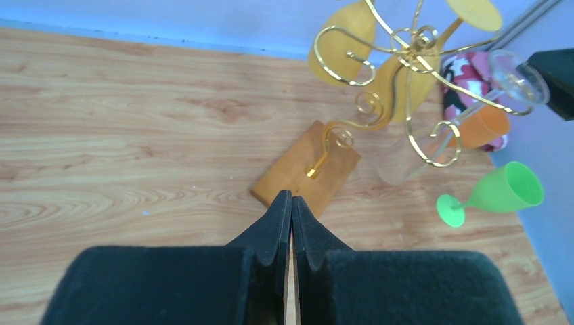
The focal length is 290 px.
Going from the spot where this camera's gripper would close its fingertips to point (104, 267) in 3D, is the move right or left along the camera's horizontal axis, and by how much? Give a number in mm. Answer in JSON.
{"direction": "left", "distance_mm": 21}

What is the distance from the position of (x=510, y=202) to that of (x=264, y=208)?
42.4cm

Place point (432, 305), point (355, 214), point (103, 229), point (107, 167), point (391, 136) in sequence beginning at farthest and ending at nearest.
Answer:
point (391, 136)
point (355, 214)
point (107, 167)
point (103, 229)
point (432, 305)

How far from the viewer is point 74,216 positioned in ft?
1.35

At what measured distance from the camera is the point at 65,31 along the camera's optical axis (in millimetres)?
535

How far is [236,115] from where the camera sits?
1.863 ft

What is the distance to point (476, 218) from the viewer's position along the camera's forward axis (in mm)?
653

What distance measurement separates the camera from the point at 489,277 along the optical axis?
0.03 m

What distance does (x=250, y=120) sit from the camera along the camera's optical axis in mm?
573

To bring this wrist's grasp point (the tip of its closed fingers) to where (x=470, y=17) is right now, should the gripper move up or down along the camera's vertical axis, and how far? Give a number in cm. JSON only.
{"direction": "up", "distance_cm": 17.5}

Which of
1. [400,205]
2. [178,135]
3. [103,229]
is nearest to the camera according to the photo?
[103,229]

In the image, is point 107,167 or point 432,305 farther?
point 107,167

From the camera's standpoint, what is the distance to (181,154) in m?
0.50

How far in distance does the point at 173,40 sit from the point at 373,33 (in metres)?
0.43

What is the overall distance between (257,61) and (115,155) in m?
0.35

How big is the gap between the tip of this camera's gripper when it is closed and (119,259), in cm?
11.7

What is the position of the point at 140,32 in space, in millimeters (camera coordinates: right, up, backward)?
(-307, 269, -585)

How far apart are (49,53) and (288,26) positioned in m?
0.45

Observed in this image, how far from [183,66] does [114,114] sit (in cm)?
16.4

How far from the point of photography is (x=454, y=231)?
618mm

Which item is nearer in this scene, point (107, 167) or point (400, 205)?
point (107, 167)

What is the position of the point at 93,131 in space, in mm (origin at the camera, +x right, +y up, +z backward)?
(-323, 56, -470)

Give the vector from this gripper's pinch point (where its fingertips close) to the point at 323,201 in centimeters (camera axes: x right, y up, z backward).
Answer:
(5.6, -4.6, -37.6)

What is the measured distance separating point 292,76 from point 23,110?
0.48 meters

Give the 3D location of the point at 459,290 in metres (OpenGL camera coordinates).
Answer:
(0.018, -0.014, -0.032)

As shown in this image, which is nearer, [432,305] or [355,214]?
[432,305]

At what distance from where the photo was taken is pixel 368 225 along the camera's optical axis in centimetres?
55.6
